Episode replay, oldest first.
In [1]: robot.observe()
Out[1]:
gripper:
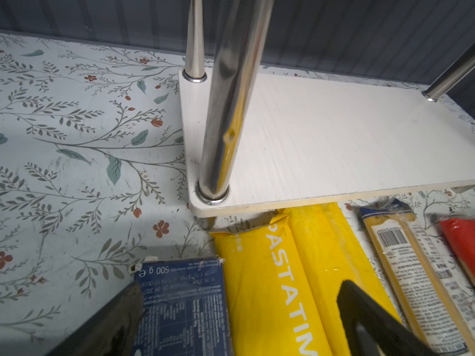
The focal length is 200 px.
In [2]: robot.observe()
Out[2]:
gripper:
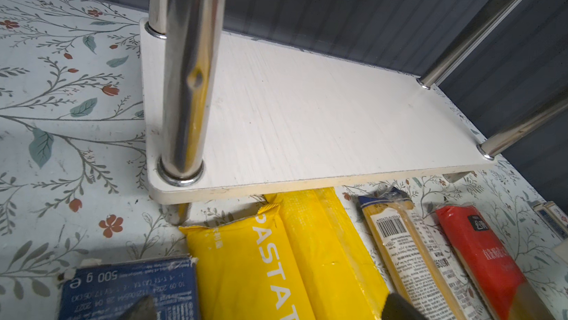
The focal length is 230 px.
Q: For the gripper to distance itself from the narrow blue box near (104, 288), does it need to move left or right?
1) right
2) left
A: 1
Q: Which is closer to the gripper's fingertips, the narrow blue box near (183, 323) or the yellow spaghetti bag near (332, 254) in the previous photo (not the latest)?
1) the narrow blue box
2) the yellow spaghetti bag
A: 1
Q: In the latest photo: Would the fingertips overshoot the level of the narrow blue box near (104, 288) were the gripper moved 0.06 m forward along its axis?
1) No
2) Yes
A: 2
